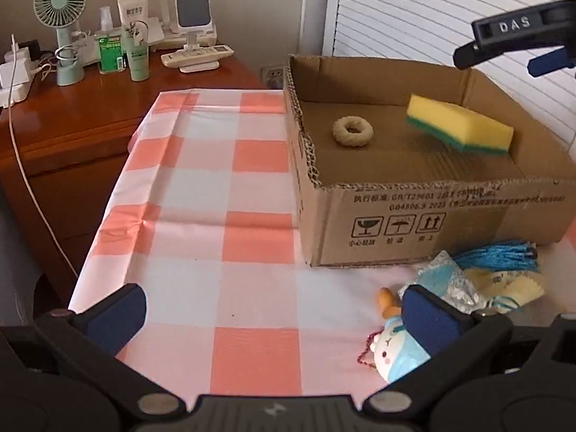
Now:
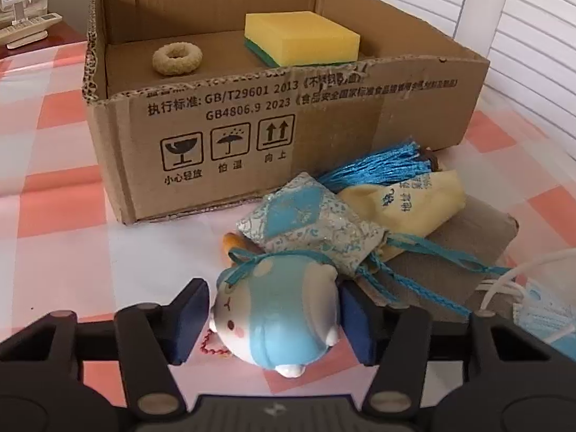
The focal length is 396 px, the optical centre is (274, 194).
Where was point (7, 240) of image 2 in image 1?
[213, 261]
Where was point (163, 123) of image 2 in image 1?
[360, 208]
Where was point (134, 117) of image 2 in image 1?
[343, 202]
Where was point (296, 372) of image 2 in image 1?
hidden
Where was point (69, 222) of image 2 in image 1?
[265, 256]
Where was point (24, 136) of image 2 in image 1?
[222, 175]
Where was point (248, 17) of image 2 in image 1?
[412, 99]
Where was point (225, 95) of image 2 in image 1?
[405, 196]
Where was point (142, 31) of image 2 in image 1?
[320, 95]
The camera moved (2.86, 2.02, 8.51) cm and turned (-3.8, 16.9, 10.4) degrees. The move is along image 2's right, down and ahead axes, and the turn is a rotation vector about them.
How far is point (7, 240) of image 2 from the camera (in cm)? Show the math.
Match in image 1: (213, 261)
Lens distortion: too large to triangulate
Depth by eye ~ 18.0 cm
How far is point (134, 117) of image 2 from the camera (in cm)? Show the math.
Match in image 1: (343, 202)
Lens distortion: too large to triangulate
Depth by eye ~ 15.8 cm
